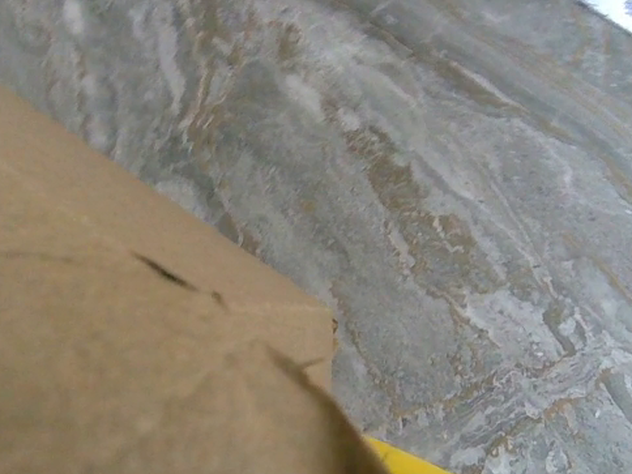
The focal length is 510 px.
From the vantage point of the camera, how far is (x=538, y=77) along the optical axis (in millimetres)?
341

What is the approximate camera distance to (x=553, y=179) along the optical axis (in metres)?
0.311

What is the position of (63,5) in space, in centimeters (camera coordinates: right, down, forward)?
(-16.2, -14.8, 32.0)

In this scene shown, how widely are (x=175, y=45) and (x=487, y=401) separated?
273mm

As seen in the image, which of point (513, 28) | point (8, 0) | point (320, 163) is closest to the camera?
point (320, 163)

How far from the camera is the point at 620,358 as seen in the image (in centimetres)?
27.1

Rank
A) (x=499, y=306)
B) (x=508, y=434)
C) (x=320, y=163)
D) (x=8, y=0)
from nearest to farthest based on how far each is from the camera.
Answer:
(x=508, y=434)
(x=499, y=306)
(x=320, y=163)
(x=8, y=0)

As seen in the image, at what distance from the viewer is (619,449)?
0.252 metres

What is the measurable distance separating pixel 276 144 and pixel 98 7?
0.498 ft

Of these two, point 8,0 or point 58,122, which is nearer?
point 58,122

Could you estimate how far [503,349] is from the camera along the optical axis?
265mm

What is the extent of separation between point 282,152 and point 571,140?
0.587ft

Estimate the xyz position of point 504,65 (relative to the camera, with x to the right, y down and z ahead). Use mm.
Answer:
(123, -111, 342)

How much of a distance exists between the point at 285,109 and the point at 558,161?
168 mm

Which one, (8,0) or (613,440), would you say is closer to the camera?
(613,440)

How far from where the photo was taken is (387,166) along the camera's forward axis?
300 millimetres

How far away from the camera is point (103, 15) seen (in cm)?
32.1

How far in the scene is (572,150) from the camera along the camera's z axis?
1.052 ft

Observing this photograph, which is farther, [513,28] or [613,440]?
[513,28]

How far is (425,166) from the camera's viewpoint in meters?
0.303

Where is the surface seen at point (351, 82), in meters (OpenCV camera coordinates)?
(0.022, -0.096, 0.322)

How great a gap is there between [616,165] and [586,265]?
7.4cm

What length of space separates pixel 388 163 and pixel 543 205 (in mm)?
93
